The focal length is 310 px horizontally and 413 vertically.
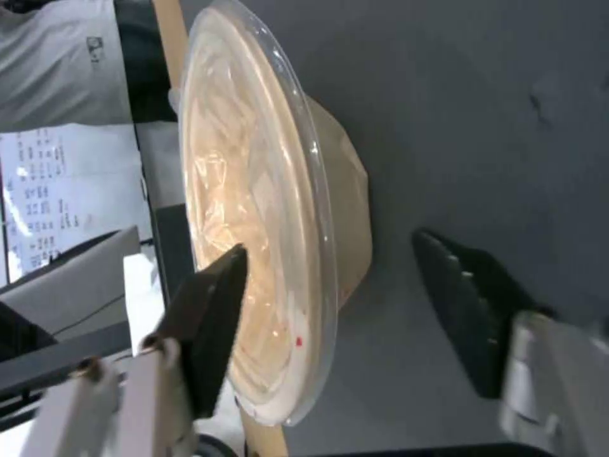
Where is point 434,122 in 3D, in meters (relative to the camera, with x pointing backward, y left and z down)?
(-0.121, -0.051, -0.033)

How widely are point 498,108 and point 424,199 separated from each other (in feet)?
0.13

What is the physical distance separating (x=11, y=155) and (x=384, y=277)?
3.42 meters

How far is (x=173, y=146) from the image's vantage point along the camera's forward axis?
10.699ft

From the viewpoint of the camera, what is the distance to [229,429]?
1.758 ft

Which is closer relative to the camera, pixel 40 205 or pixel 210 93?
pixel 210 93

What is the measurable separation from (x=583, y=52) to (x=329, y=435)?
25.1 centimetres

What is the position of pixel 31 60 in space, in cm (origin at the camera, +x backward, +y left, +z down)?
(-101.5, 91.4, -43.4)

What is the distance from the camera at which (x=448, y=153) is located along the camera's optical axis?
117mm

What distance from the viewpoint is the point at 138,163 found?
3007 millimetres

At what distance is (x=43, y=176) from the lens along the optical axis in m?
2.56

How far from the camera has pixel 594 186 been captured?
0.08m

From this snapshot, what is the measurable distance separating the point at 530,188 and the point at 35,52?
1414 mm

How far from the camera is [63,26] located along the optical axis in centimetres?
104.9

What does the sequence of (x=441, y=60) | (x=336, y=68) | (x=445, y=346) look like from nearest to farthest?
(x=441, y=60)
(x=445, y=346)
(x=336, y=68)

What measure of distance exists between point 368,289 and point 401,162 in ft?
0.21

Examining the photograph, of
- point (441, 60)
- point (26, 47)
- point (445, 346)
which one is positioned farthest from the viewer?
point (26, 47)

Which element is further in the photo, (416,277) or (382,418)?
(382,418)

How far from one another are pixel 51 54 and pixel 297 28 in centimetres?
125.8

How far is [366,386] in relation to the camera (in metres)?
0.20

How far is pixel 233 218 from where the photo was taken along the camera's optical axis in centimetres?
22.1

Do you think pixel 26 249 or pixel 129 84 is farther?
pixel 26 249

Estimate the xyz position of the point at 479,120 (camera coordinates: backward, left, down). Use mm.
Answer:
(-105, -60, -29)
